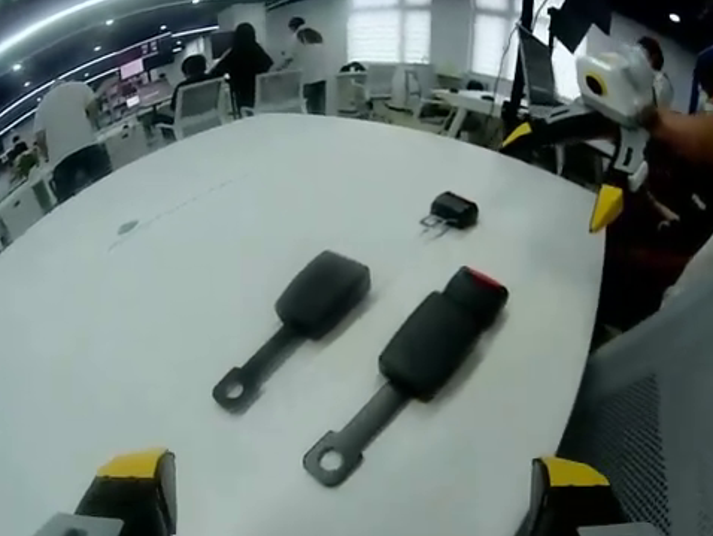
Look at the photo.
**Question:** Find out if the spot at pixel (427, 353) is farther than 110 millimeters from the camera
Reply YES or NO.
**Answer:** YES.

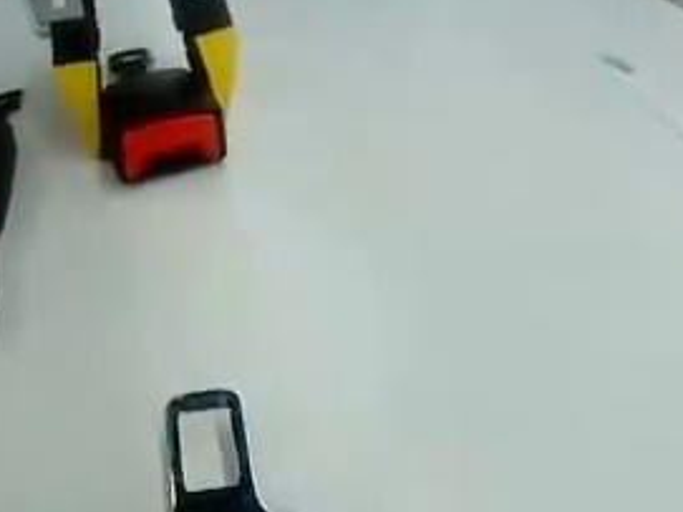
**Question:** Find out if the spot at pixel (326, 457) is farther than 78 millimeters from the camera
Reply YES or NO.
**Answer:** YES.

